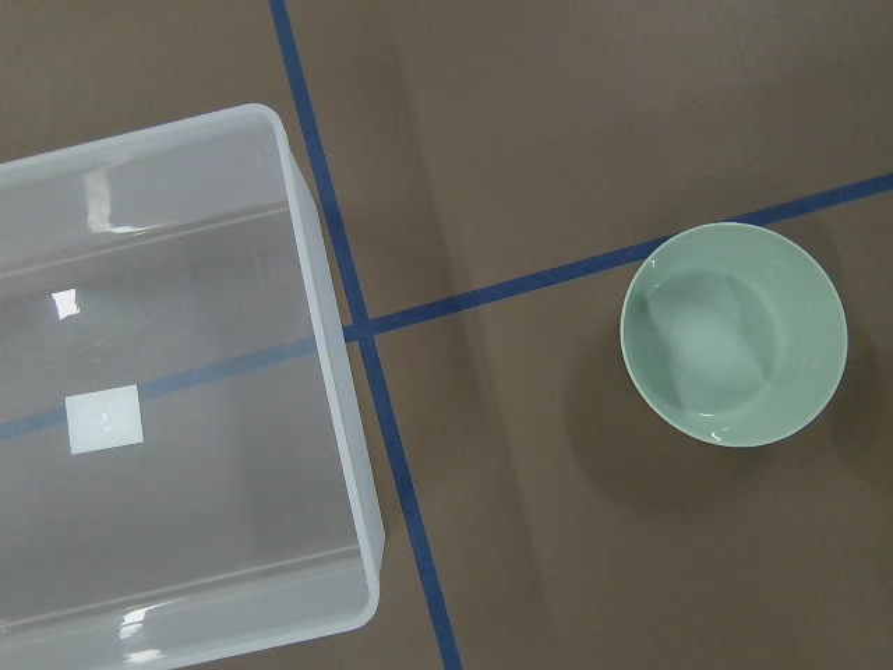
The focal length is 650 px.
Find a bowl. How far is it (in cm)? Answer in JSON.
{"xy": [733, 321], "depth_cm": 38.2}
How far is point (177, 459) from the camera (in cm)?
38.4
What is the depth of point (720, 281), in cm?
38.5
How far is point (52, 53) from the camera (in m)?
0.415
